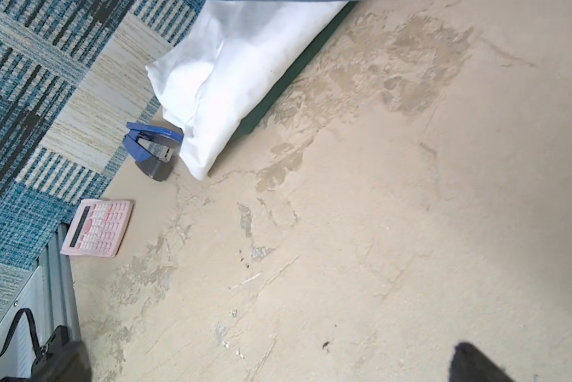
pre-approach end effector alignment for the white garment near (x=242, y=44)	24 mm left, 11 mm up
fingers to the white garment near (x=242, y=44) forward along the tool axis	313 mm
